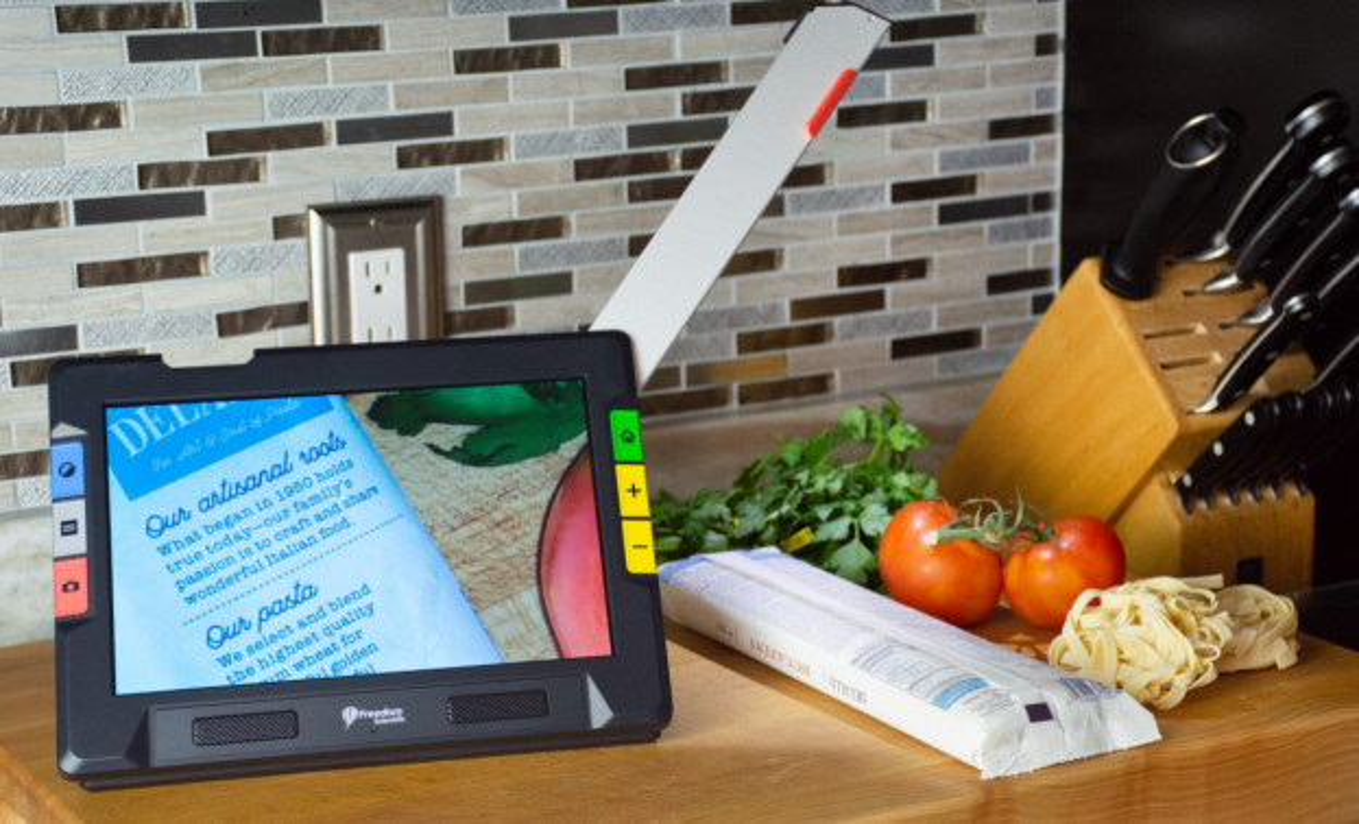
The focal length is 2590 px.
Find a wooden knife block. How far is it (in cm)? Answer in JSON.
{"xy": [1133, 426], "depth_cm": 143.4}
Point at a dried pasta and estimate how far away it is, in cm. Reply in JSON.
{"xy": [1174, 635], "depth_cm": 120.9}
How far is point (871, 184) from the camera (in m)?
1.625
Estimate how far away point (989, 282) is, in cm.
169.1
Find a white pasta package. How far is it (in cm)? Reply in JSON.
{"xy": [902, 663], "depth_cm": 117.8}
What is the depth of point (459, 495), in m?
1.186
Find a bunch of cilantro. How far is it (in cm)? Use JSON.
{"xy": [808, 498], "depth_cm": 143.8}
